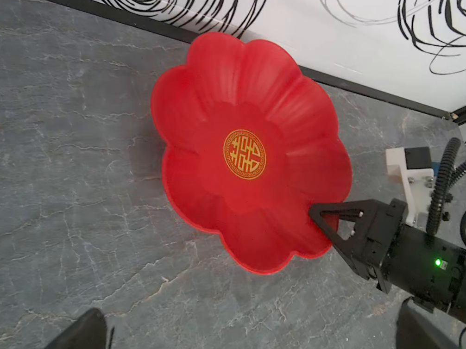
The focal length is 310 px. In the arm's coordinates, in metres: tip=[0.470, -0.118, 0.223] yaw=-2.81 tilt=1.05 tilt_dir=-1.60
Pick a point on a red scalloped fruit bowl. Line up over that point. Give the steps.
Red scalloped fruit bowl: at (257, 160)
Going straight down, the gripper lands at: (119, 318)
Offset right in the picture ≈ 0.133 m
Offset up in the picture ≈ 0.161 m
Picture right, in the arm's axes = (cos(yaw), sin(yaw)) = (cos(-2.81), sin(-2.81)) = (-0.946, -0.326)
Picture up, in the arm's axes = (-sin(yaw), cos(yaw)) = (0.326, -0.946)
Move = offset right · picture right + offset up · picture up = 0.133 · (-0.946, -0.326) + 0.161 · (0.326, -0.946) = (-0.073, -0.196) m
New position = tip + move = (0.470, -0.118) + (-0.073, -0.196) = (0.397, -0.314) m
Length of the move = √((-0.073)² + (-0.196)²) = 0.209 m
Already lined up (within 0.02 m)? 0.209 ≥ 0.02, so no
